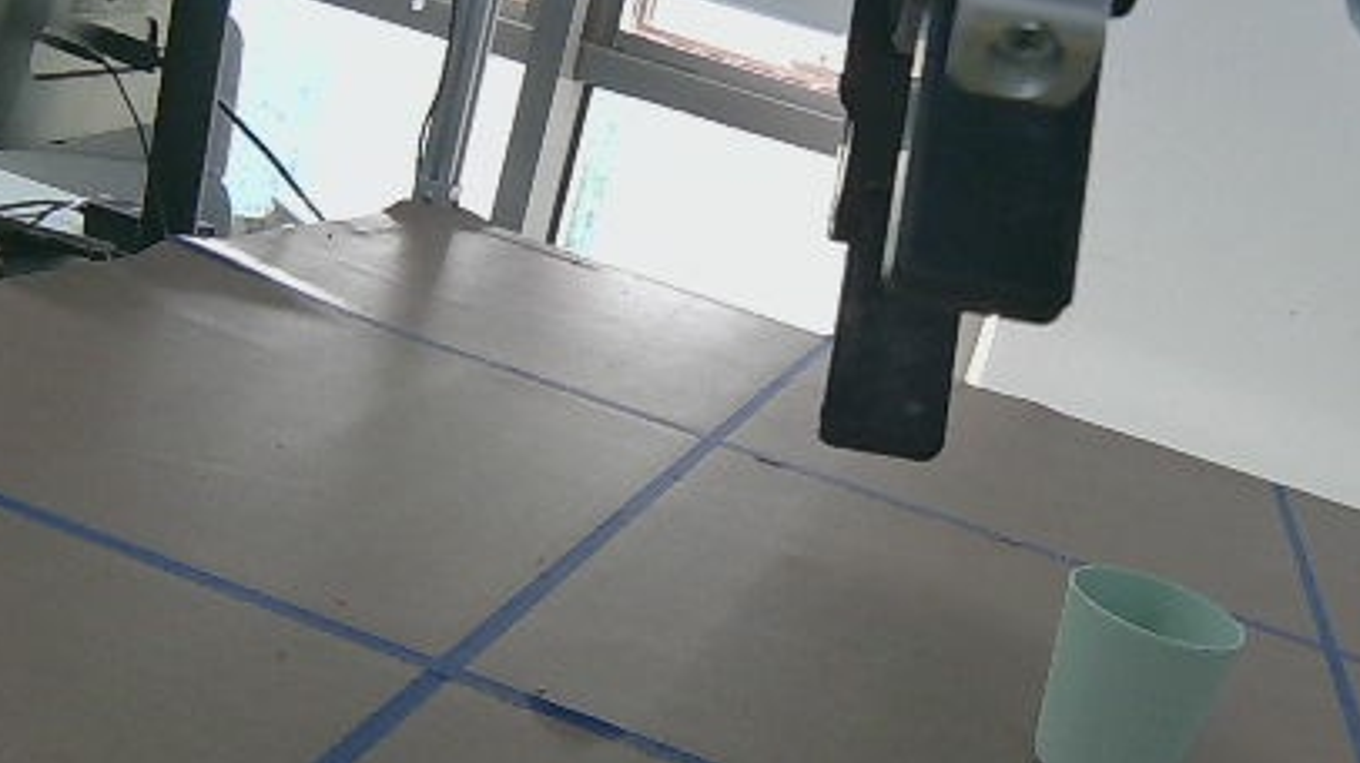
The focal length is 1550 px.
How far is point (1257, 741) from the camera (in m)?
0.78
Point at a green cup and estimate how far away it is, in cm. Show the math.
Position in the image: (1150, 647)
Edge pixels: (1052, 656), (1202, 721)
Apparent size = √((1202 − 1052)² + (721 − 656)²) = 163 px
Physical size ≈ 6.7 cm
Distance from the camera = focal length × physical size / apparent size = 1550 × 6.7 / 163 = 63.7 cm
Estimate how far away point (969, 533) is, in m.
0.96
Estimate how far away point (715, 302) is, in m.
1.37
